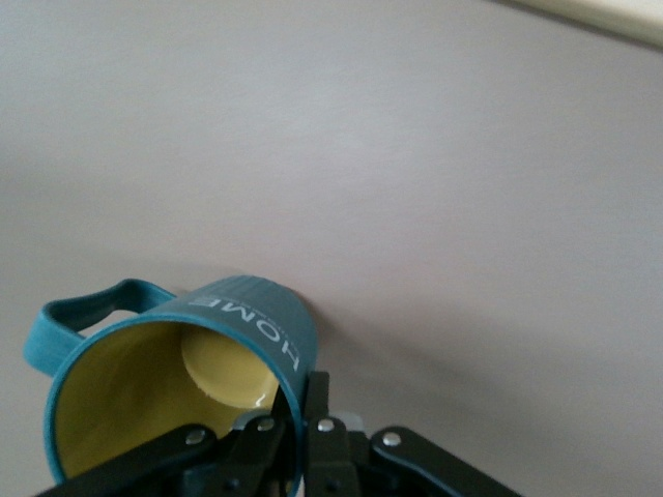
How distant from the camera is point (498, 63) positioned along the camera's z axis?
0.212 m

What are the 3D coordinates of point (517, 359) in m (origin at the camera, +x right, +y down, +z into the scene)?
(0.101, 0.060, 0.219)

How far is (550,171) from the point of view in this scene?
0.212 meters

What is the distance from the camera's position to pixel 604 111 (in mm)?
207

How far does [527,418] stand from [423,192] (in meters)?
0.139

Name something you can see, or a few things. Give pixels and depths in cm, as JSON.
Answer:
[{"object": "teal cup", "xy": [196, 356], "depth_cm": 20.8}]

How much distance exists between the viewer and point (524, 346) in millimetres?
218

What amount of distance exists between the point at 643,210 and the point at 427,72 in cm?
13.5

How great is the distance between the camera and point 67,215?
0.821 ft

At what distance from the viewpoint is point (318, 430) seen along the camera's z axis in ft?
0.378

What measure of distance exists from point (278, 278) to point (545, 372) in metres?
0.158

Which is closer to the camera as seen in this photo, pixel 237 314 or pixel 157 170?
pixel 237 314

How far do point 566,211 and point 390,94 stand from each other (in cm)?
11.4

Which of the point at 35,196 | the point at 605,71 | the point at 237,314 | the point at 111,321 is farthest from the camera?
the point at 35,196

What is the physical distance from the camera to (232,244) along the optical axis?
23.7 cm

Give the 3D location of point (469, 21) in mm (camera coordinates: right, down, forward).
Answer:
(73, -123, 213)

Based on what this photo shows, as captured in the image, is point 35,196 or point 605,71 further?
point 35,196

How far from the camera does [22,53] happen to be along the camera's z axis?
0.812ft
